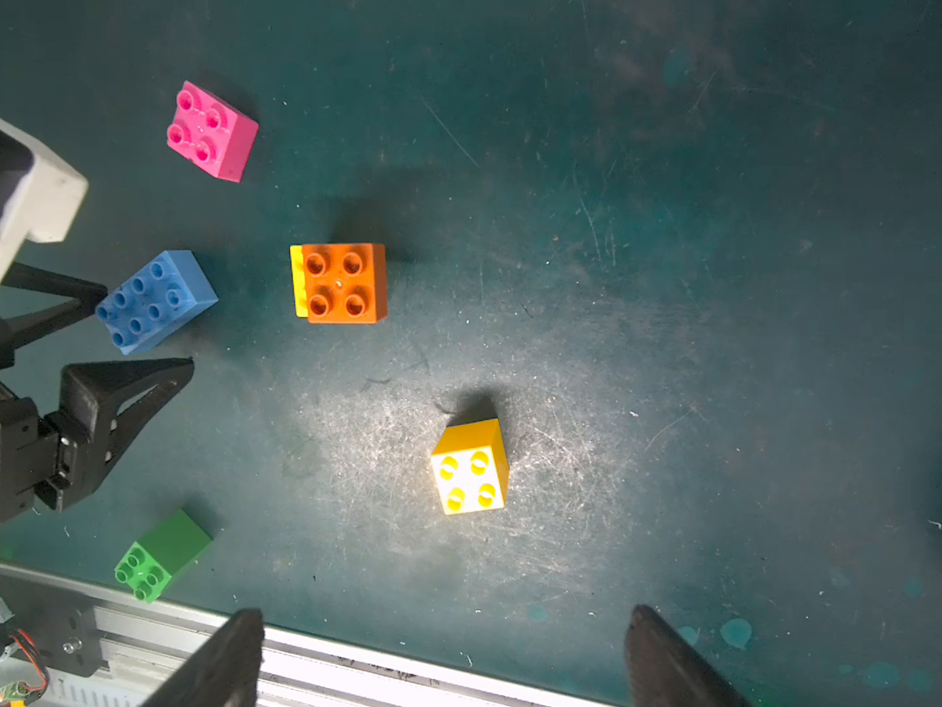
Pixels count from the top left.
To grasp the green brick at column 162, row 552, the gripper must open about 33 mm.
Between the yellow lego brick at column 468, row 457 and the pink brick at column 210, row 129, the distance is 203 mm.
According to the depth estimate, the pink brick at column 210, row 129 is 224 mm from the camera.
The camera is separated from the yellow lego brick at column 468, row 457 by 220 mm.
